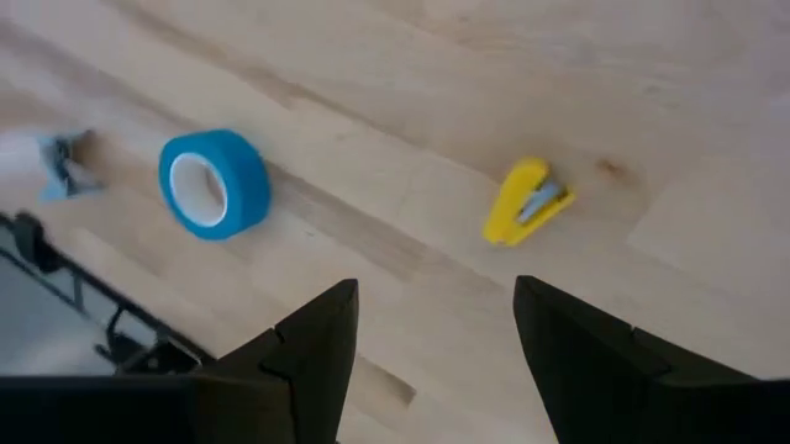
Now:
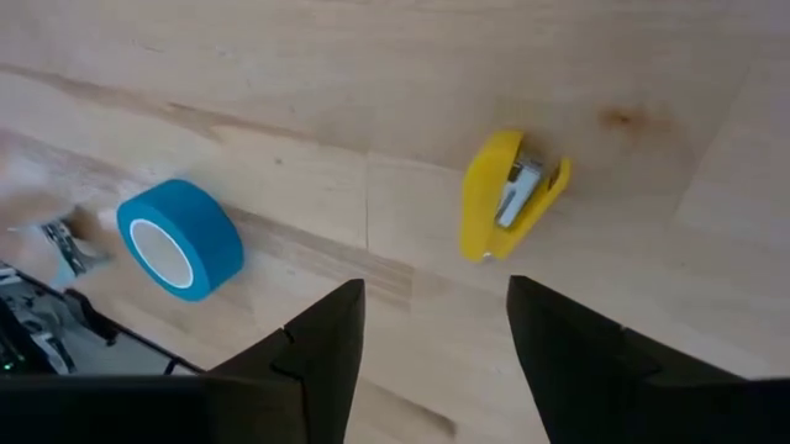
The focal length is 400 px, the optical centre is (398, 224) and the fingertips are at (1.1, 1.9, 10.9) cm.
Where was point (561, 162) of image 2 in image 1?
[567, 187]
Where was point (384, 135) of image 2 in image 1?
[442, 139]
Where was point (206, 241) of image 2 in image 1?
[249, 187]
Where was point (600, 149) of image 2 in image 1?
[592, 184]
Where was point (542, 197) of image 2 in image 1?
[552, 207]
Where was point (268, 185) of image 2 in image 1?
[321, 155]
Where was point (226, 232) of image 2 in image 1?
[262, 186]
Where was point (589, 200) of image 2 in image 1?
[576, 217]
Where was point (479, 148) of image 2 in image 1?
[513, 165]
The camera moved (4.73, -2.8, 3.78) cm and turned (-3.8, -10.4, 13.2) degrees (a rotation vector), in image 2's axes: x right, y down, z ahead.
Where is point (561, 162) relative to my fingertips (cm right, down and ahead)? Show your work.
In image 1: (567, 187)
Lens distortion: small
Corrected for the turn = (567, 187) rotated by (3.8, 10.4, -13.2) degrees = (645, 104)
Parallax in x = 645 - 561 = 84 px
Pixels from centre = 645 - 398 = 247 px
Depth = (focal length * move right - pixels from centre * move ahead) / parallax = (400 * 4.73 - 247 * 3.78) / 84 = (1892 - 933.66) / 84 = 958.34 / 84 = 11.4 cm
Right of the camera = (x - centre x) * depth / focal length = (561 - 398) * 11.4 / 400 = 4.6 cm
Down from the camera = (y - centre y) * depth / focal length = (162 - 224) * 11.4 / 400 = -1.8 cm
From the fingertips = (right, down, depth) - fingertips = (4.6, -1.8, 11.4) - (1.1, 1.9, 10.9) = (3.5, -3.7, 0.5) cm
Between the fingers? no
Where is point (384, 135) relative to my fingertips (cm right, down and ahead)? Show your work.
In image 1: (442, 139)
Lens distortion: small
Corrected for the turn = (442, 139) rotated by (3.8, 10.4, -13.2) degrees = (493, 91)
Parallax in x = 493 - 384 = 109 px
Pixels from centre = 493 - 398 = 95 px
Depth = (focal length * move right - pixels from centre * move ahead) / parallax = (400 * 4.73 - 95 * 3.78) / 109 = (1892 - 359.1) / 109 = 1532.9 / 109 = 14.1 cm
Right of the camera = (x - centre x) * depth / focal length = (384 - 398) * 14.1 / 400 = -0.5 cm
Down from the camera = (y - centre y) * depth / focal length = (135 - 224) * 14.1 / 400 = -3.1 cm
From the fingertips = (right, down, depth) - fingertips = (-0.5, -3.1, 14.1) - (1.1, 1.9, 10.9) = (-1.6, -5.0, 3.2) cm
Between the fingers? no
